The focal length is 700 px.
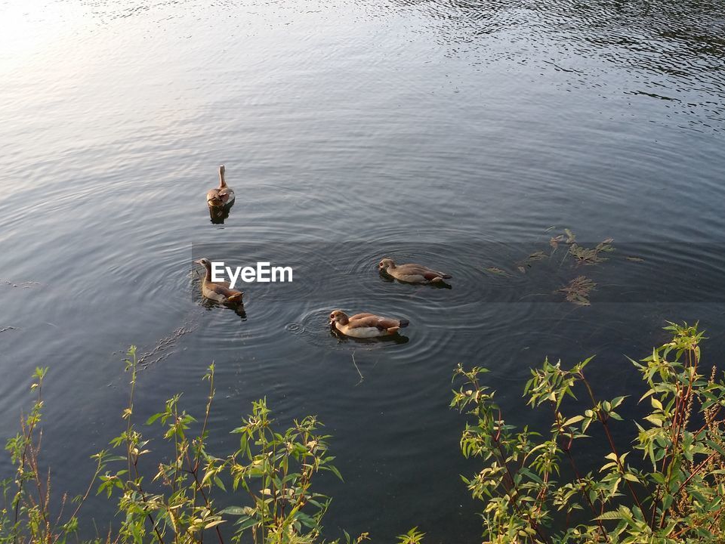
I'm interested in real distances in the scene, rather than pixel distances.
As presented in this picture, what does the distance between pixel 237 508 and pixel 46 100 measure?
93.1ft

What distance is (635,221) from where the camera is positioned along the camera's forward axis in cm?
1811

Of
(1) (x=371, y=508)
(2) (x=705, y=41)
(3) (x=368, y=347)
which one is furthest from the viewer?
(2) (x=705, y=41)

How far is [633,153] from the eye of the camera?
22.0m

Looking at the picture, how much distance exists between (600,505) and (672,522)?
15.1 ft

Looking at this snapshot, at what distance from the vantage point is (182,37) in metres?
37.0

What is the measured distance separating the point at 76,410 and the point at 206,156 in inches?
504

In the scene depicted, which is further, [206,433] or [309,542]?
[206,433]

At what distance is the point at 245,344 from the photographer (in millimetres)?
13876

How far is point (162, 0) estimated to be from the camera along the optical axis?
4452 centimetres

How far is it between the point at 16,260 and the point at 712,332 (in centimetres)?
1598

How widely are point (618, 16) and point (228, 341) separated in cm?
3134

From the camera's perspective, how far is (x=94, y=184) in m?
21.6

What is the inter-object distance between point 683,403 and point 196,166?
1895 cm

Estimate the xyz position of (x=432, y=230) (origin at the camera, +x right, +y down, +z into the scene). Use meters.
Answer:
(1.77, -1.05, 17.91)

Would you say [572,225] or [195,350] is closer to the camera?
[195,350]

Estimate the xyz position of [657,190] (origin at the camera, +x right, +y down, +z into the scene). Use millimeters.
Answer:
(8180, -2255, 19739)

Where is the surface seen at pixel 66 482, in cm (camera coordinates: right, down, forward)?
(-461, 327, 1072)

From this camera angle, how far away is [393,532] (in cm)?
985

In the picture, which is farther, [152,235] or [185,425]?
[152,235]

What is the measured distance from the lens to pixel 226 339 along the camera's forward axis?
1403cm

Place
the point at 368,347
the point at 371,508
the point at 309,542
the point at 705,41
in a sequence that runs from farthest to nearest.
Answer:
the point at 705,41, the point at 368,347, the point at 371,508, the point at 309,542

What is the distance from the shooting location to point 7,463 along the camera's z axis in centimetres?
1109
